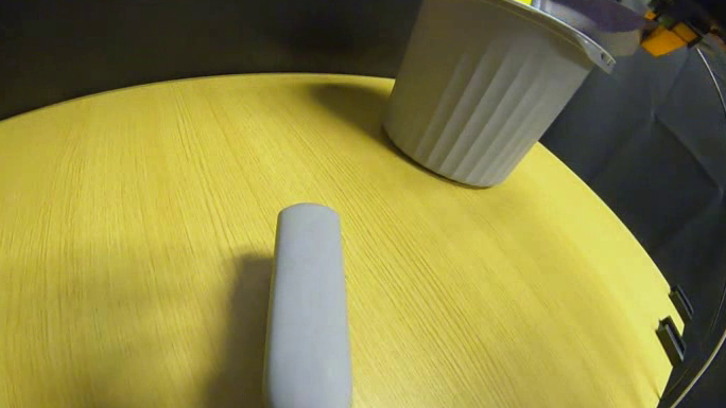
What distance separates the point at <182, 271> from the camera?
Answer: It's about 19.4 centimeters away.
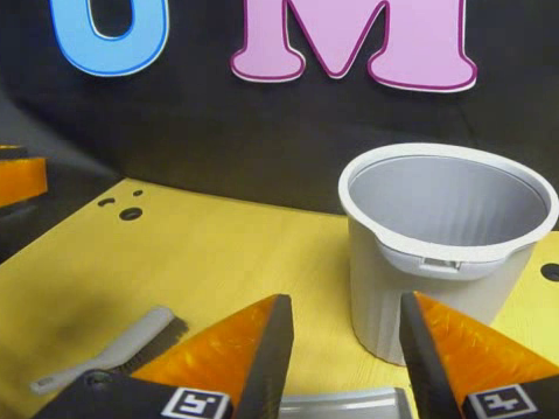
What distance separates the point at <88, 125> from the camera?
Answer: It's about 74.0 centimeters away.
